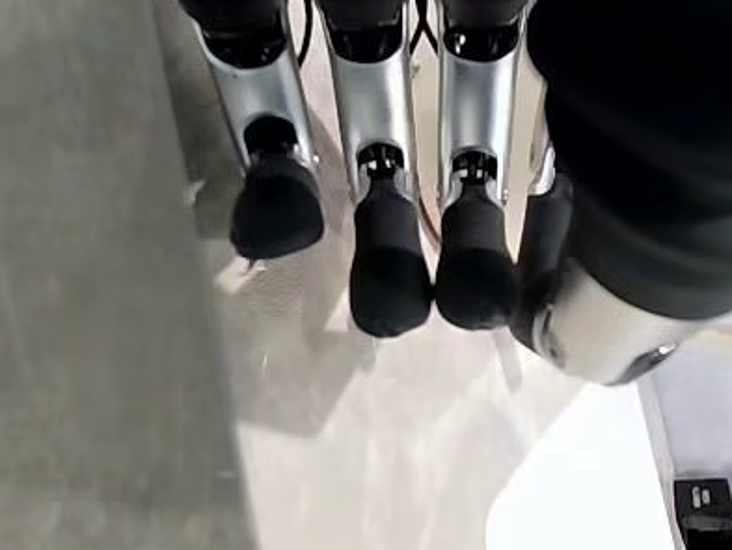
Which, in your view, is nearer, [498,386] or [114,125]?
[114,125]

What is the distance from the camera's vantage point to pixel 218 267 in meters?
0.121

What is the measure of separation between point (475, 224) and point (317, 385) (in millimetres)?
52

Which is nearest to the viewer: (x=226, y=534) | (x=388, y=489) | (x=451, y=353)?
(x=226, y=534)

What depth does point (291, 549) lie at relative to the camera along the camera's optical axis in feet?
0.407

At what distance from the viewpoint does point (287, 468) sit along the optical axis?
127 mm

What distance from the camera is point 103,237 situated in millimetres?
130

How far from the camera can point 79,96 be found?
128 millimetres

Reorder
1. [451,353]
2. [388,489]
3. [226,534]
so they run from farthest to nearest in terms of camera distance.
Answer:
[451,353] > [388,489] > [226,534]

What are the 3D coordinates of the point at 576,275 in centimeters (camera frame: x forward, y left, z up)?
(8.8, -3.3, 0.0)

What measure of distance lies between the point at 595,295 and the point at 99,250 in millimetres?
102

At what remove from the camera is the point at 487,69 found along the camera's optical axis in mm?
120

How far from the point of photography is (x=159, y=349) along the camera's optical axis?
12.7cm

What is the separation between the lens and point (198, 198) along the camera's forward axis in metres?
0.119

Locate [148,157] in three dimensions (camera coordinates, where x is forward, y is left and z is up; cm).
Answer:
(12.1, 4.3, 2.3)

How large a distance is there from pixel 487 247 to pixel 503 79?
3.6 cm

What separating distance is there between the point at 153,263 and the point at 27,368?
4.9cm

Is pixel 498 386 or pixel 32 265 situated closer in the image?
pixel 32 265

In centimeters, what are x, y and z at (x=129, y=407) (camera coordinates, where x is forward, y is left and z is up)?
(13.3, 5.0, -2.8)

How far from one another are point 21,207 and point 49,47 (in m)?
0.036

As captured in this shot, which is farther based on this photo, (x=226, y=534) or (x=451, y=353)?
(x=451, y=353)

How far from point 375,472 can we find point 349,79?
0.315 ft

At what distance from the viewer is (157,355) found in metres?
0.127
